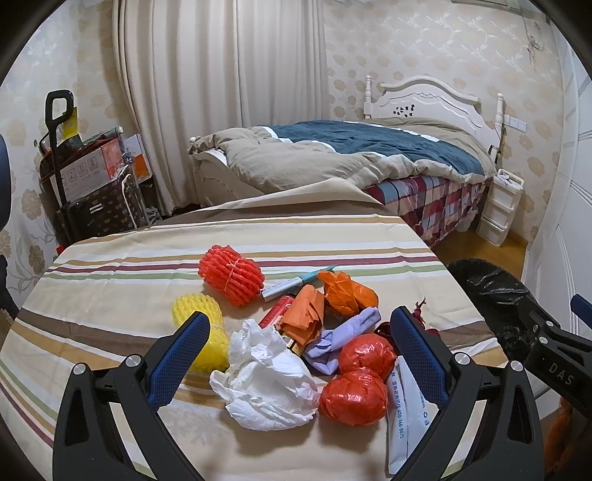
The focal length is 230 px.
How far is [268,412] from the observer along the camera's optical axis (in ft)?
0.364

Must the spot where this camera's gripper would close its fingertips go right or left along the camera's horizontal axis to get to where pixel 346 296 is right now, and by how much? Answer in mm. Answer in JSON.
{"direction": "right", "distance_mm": 43}

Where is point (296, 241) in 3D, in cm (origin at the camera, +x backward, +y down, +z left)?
(-32.8, -1.1, 0.1)

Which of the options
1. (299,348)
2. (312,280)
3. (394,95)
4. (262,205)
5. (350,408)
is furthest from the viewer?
(394,95)

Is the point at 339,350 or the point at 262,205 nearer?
the point at 339,350

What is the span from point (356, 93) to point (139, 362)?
290.1 centimetres

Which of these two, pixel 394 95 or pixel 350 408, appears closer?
pixel 350 408

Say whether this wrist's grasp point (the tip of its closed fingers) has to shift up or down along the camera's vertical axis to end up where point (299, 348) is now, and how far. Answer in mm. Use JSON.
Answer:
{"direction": "down", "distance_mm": 45}

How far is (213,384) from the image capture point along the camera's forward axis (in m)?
0.126

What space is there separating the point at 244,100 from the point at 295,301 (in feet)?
6.498

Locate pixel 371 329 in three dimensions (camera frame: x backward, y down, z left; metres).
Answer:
(-0.190, 0.073, -0.067)

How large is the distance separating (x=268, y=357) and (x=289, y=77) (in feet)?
7.880

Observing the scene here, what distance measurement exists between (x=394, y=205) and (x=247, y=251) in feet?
1.514

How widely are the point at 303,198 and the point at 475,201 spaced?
4.933ft

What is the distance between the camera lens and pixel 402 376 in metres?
0.132

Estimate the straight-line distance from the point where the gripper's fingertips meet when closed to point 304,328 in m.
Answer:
0.046

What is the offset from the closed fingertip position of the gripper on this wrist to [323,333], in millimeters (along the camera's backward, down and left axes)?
(-54, 38, -23)

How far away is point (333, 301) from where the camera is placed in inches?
7.62

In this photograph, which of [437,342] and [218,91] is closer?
[437,342]

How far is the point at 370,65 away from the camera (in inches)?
74.10

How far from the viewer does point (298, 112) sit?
204.1 cm

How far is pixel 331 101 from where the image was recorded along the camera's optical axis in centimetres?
224.8

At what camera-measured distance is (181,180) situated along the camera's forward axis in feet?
5.591

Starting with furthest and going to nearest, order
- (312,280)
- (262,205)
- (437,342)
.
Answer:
(262,205), (312,280), (437,342)

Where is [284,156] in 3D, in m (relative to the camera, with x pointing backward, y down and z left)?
(-0.574, -0.248, 0.034)

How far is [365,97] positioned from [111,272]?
9.228ft

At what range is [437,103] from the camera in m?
1.495
